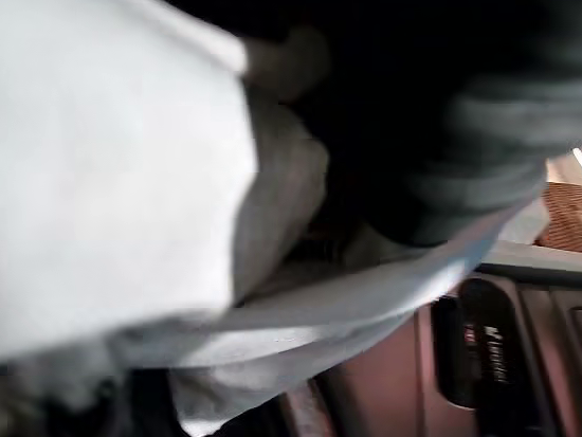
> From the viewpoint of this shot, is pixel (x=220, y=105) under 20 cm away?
Yes.
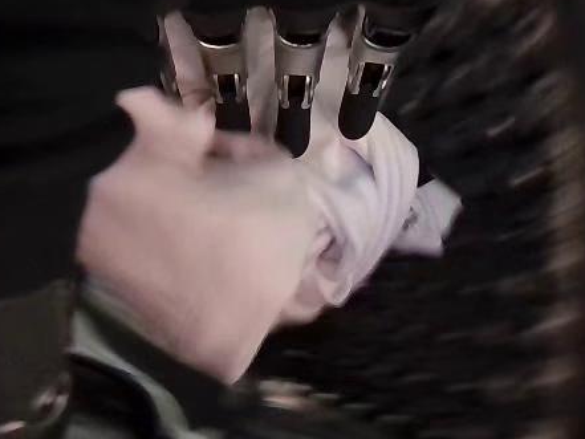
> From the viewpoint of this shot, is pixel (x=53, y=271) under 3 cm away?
No.
